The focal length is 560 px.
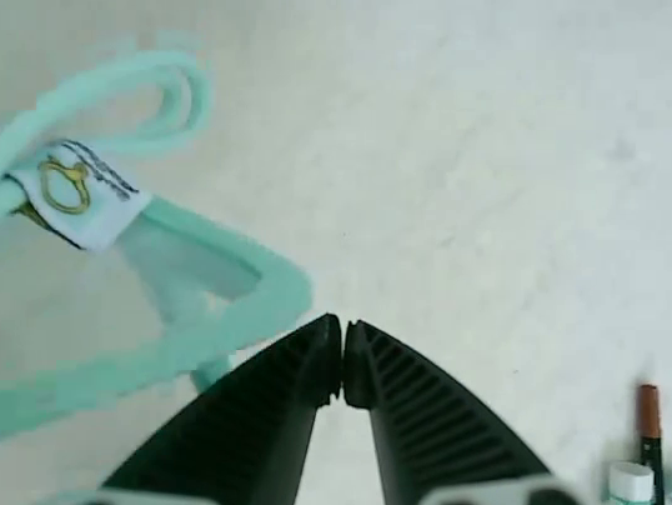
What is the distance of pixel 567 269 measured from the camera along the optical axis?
0.923 feet

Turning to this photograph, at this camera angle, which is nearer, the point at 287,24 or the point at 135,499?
the point at 135,499

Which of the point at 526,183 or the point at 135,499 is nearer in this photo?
the point at 135,499

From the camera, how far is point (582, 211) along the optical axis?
0.28 m

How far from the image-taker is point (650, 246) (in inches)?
11.14

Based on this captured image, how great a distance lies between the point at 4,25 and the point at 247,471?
244mm

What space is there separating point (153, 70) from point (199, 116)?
0.03m

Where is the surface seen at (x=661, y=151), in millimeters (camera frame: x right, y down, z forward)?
(165, -51, 278)

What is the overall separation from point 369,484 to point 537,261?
0.14m

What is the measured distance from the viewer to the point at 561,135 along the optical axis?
0.895 feet

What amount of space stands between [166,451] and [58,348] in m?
0.20

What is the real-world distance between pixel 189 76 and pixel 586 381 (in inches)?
9.69

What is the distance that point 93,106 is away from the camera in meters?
0.26

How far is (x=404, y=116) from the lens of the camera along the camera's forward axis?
26.5 cm

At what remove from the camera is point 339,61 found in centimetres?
26.0

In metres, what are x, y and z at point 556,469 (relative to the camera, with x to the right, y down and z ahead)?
(0.115, 0.114, 0.290)

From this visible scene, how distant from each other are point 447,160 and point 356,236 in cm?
5.8

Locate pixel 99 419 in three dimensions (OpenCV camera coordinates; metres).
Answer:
(-0.109, 0.077, 0.267)

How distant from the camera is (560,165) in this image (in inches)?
10.82

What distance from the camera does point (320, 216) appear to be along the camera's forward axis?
0.879 feet
